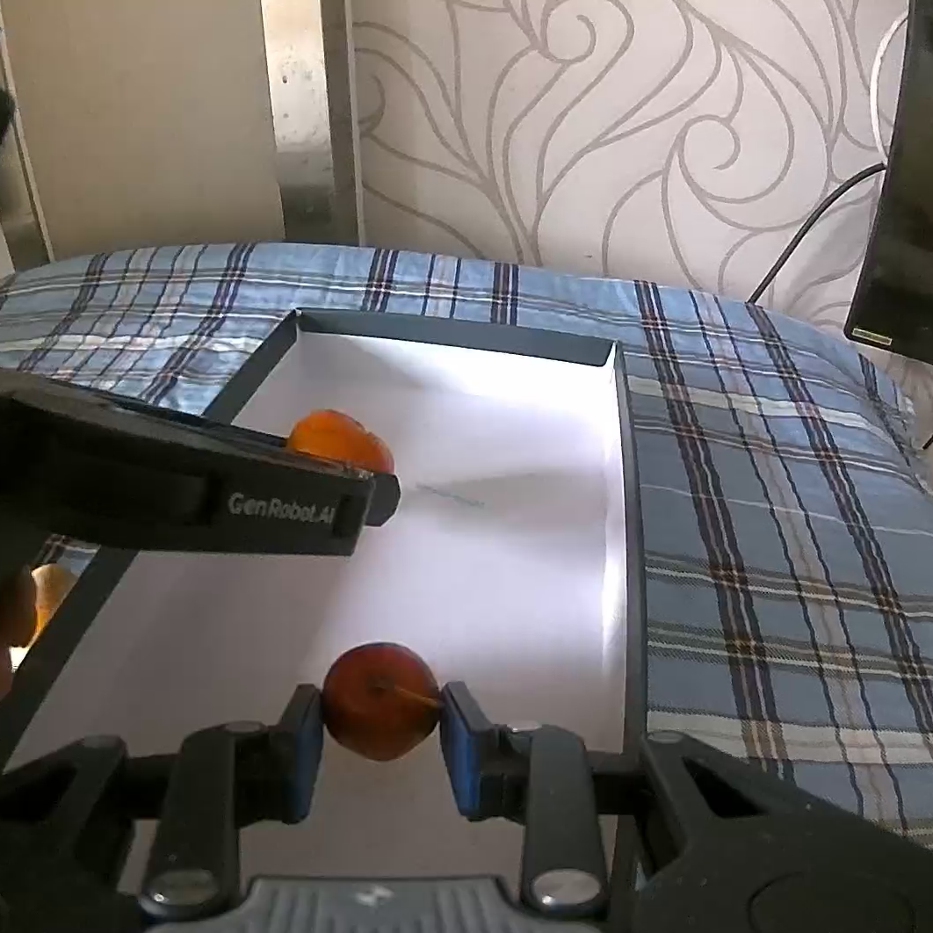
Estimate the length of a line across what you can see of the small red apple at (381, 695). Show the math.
Real span ≈ 2.3 cm
Edges: (381, 643), (381, 761)
Span in the image = 761 - 643 = 118 px
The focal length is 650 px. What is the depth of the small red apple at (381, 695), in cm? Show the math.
Depth = focal length · real span / span in the image = 650 · 2.3 / 118 = 12.7 cm
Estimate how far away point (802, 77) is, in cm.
35.1
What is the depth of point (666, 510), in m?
0.270
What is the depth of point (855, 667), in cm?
20.3
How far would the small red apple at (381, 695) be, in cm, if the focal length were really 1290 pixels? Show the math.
Depth = focal length · real span / span in the image = 1290 · 2.3 / 118 = 25.1 cm
